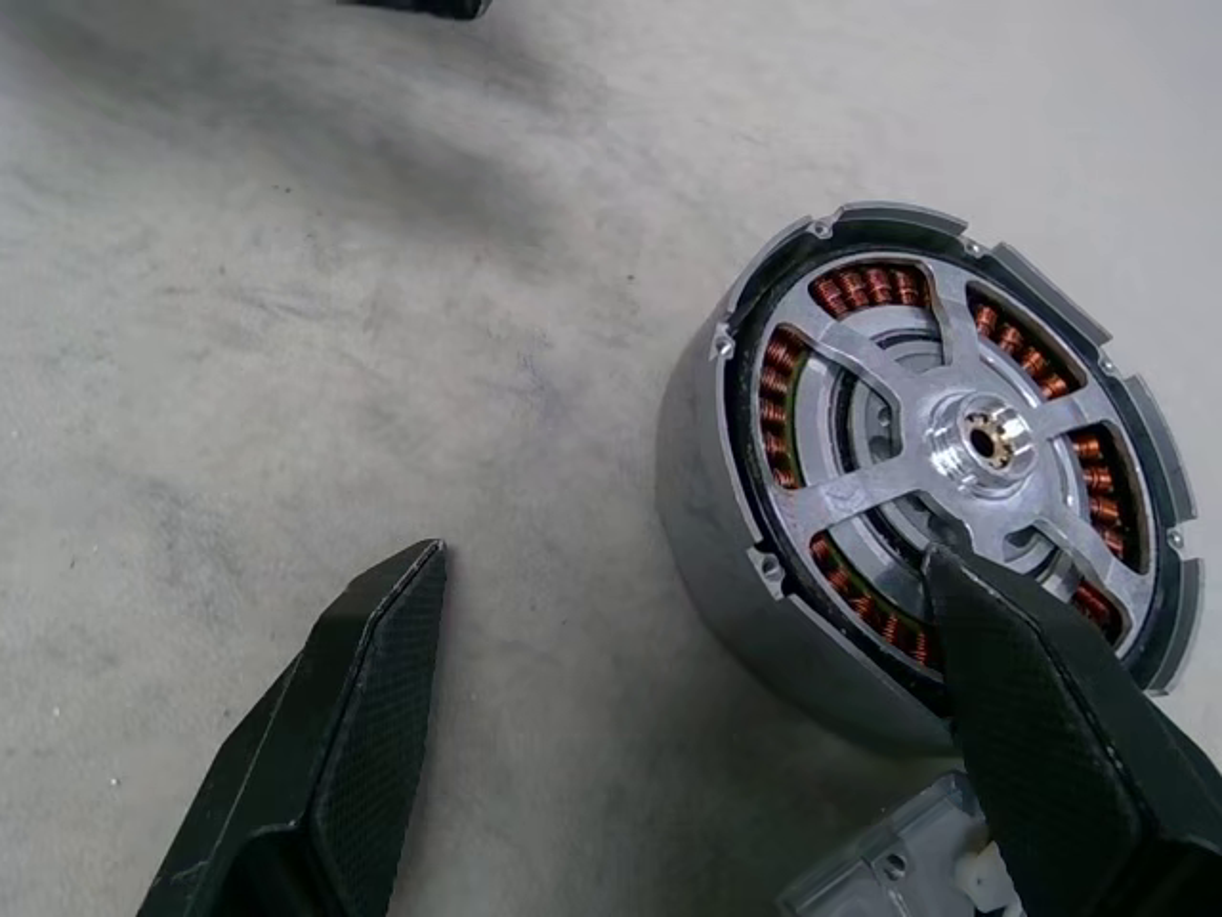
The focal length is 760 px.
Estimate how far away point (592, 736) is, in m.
0.10
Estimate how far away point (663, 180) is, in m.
0.16
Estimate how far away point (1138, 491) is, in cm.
11.8
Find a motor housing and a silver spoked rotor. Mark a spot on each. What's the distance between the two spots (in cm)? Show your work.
Motor housing: at (690, 512), depth ~ 10.9 cm
Silver spoked rotor: at (865, 388), depth ~ 11.1 cm
Offset in the image plane ~ 3.2 cm
Depth offset = 11.1 - 10.9 = 0.2 cm
Total distance = sqrt(offset in the image plane**2 + depth offset**2) = sqrt(3.2**2 + 0.2**2) = 3.2 cm
